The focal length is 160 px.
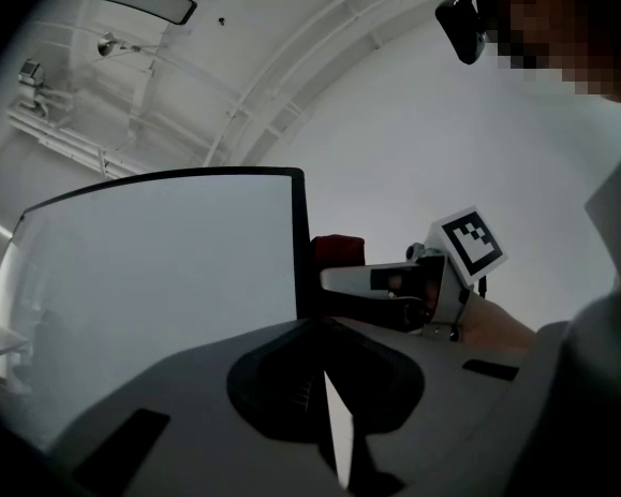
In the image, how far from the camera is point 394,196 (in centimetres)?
49.6

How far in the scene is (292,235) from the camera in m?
0.20

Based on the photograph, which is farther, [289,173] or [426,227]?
[426,227]

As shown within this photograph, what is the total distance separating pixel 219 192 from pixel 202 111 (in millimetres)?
2234

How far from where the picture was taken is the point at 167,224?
0.18 metres

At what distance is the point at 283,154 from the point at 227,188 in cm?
142.1

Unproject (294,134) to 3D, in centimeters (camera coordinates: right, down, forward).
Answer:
(-16.6, -110.9, 136.9)

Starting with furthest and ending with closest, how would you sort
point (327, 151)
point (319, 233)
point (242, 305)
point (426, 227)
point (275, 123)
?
point (275, 123) → point (327, 151) → point (319, 233) → point (426, 227) → point (242, 305)

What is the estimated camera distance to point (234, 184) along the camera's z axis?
8.95 inches

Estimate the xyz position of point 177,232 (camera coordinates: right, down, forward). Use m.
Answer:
(-0.176, -0.019, 0.180)

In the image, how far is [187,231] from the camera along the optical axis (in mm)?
183

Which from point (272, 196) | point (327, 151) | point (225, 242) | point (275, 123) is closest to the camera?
point (225, 242)

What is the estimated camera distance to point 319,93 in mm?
1364

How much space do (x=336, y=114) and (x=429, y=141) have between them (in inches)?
32.02

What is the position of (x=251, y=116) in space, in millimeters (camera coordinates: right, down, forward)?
(-507, -1098, 1077)

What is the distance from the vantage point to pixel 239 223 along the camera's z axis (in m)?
0.20

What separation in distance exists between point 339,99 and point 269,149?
1114 mm

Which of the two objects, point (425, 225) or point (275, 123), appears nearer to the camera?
point (425, 225)

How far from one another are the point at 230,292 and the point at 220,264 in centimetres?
3.5

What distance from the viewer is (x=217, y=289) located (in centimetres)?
16.0

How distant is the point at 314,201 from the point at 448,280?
0.76 meters

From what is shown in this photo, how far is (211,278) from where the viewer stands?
16.4 cm

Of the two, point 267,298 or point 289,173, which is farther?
point 289,173
